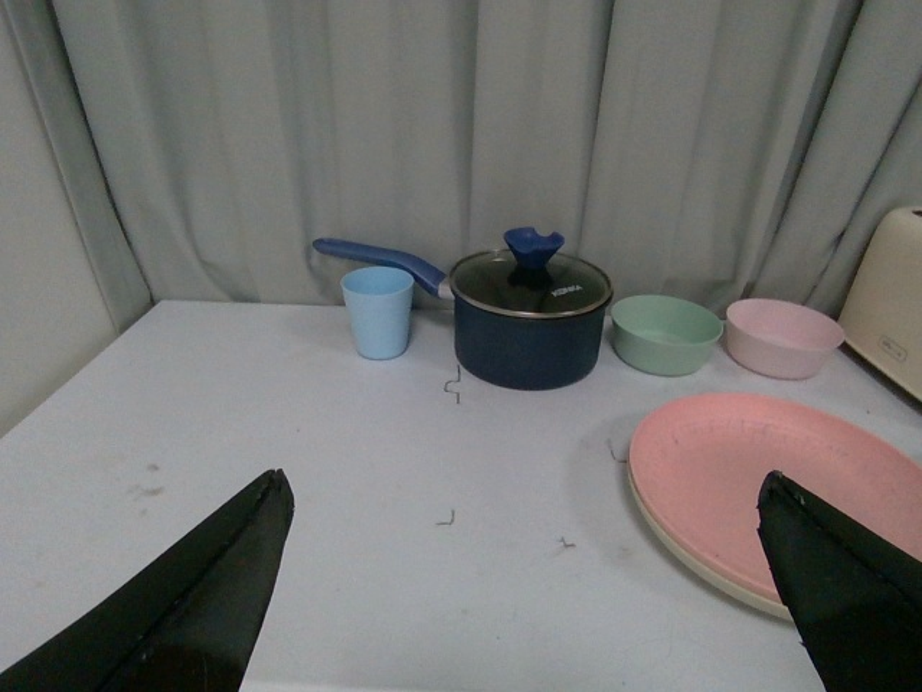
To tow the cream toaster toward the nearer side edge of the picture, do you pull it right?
Yes
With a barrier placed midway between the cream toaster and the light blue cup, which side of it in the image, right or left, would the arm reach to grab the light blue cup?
Left
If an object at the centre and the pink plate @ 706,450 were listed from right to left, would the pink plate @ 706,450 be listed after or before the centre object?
Before
